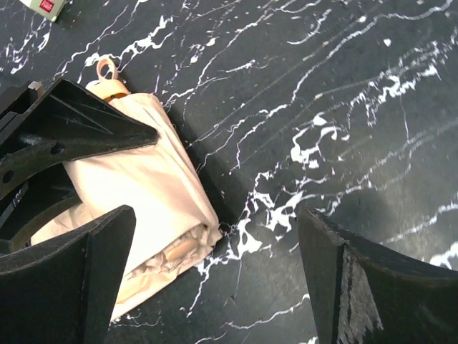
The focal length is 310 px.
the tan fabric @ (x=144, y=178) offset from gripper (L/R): left 4.9 cm
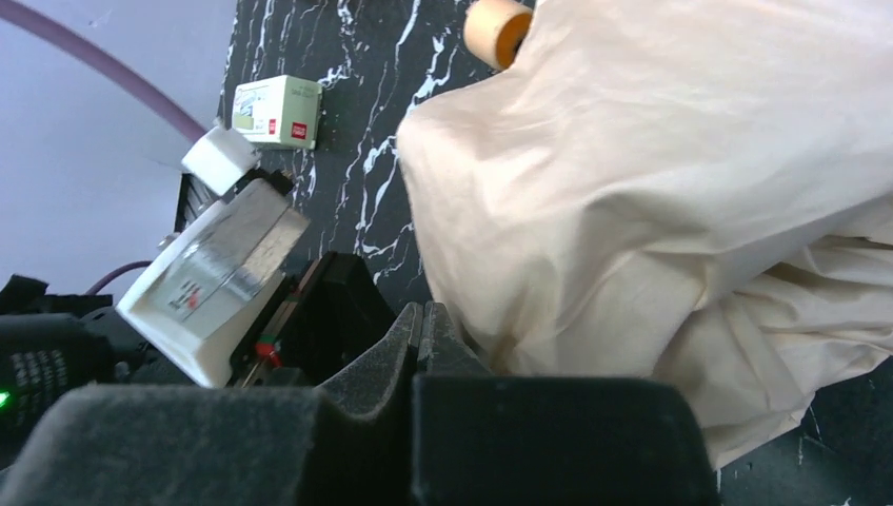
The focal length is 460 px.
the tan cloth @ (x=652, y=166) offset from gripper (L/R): right 4.5 cm
